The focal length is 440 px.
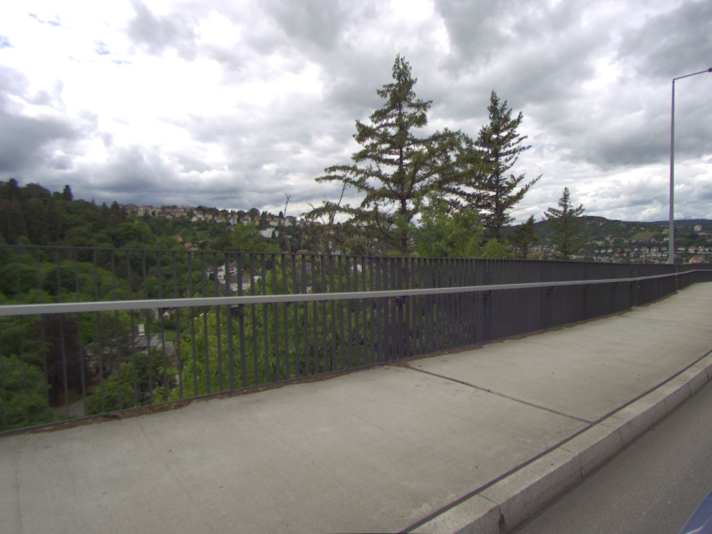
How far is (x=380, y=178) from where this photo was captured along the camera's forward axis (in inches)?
696

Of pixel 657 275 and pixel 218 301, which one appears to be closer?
pixel 218 301

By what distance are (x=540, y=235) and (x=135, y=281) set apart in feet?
78.4

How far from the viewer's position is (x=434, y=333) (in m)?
9.19

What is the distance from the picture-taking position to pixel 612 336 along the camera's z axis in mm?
7496

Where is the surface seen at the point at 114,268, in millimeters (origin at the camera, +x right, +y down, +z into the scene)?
(-1919, 11, 3626)

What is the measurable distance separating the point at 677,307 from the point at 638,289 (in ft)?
3.87

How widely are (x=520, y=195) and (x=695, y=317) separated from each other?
13.4 meters

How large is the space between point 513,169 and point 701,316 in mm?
11716

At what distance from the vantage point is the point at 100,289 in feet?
11.6

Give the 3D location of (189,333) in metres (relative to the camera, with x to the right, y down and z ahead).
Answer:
(-2.42, 0.93, 6.61)

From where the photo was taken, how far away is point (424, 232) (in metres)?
10.6

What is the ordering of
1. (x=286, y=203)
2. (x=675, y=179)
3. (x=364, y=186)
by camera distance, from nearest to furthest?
1. (x=286, y=203)
2. (x=364, y=186)
3. (x=675, y=179)

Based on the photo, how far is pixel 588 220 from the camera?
982 inches

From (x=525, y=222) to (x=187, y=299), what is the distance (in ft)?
75.4

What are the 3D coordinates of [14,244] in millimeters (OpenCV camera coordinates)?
(-2403, -152, 3240)

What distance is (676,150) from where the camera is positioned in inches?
824

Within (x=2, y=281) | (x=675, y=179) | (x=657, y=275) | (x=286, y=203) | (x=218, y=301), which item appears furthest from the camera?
(x=675, y=179)

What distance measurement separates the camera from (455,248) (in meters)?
9.41

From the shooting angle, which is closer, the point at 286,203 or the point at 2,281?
the point at 2,281

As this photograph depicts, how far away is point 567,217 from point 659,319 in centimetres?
1650

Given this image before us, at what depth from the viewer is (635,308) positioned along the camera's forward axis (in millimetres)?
12035

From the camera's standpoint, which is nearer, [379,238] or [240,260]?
[240,260]
